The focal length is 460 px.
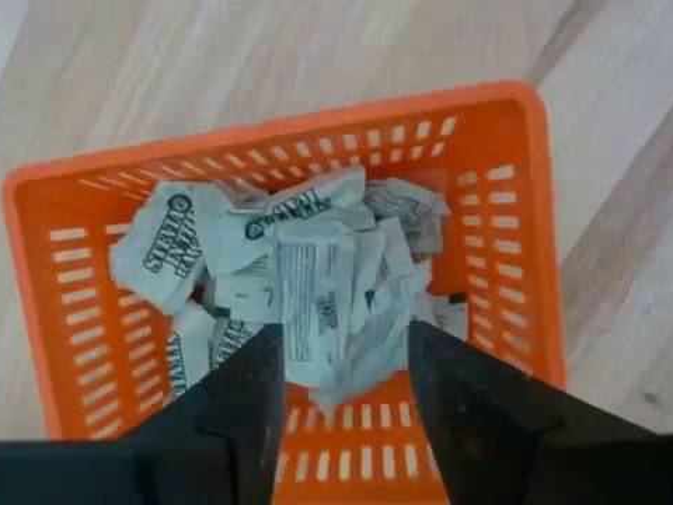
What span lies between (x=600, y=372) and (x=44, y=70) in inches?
9.80

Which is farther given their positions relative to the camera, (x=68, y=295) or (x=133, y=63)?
(x=133, y=63)

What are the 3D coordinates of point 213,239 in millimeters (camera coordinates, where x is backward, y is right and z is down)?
(-153, -42, -5)

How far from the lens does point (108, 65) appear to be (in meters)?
0.18

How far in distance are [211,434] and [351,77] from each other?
0.14m

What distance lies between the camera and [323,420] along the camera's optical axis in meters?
0.17

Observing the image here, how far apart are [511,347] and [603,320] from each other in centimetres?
5.5

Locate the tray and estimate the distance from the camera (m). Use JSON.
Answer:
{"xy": [75, 300], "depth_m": 0.145}

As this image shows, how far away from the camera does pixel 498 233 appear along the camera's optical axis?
5.44 inches

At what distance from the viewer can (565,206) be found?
16.8cm

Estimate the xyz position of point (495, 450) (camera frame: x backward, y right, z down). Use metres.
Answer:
(-0.070, 0.024, 0.030)

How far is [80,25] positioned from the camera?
17.5 cm

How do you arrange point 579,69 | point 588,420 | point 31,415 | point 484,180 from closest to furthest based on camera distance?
point 588,420
point 484,180
point 579,69
point 31,415

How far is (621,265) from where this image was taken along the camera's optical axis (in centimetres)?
16.9

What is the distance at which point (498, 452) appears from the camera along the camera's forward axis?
6.9 centimetres

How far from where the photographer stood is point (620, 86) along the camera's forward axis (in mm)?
162

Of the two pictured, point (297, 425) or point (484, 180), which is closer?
point (484, 180)

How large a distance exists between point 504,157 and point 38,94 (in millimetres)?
182
